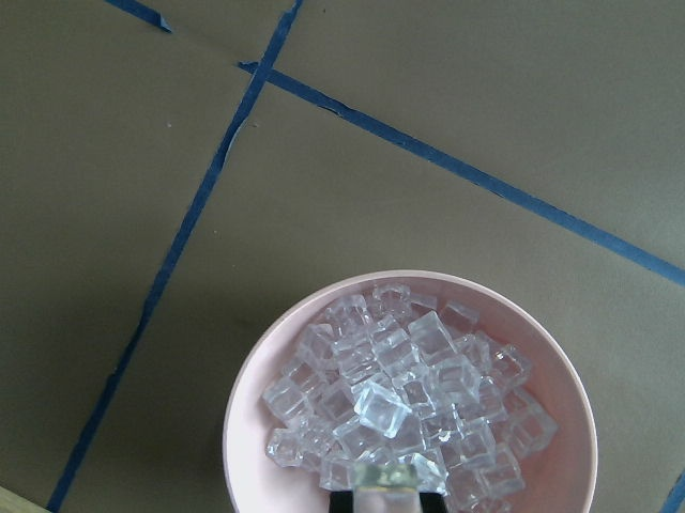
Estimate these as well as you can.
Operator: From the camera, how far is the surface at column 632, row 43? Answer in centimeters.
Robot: Roughly 35.4 cm from the viewpoint.
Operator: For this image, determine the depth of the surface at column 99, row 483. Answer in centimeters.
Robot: Roughly 39.2 cm from the viewpoint.
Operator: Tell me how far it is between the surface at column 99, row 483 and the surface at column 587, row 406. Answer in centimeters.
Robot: They're about 36.4 cm apart.
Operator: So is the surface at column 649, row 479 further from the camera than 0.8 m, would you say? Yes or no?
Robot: no
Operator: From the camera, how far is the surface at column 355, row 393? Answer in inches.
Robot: Roughly 12.5 in from the viewpoint.
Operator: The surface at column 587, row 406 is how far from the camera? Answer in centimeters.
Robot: Estimated at 26.9 cm.
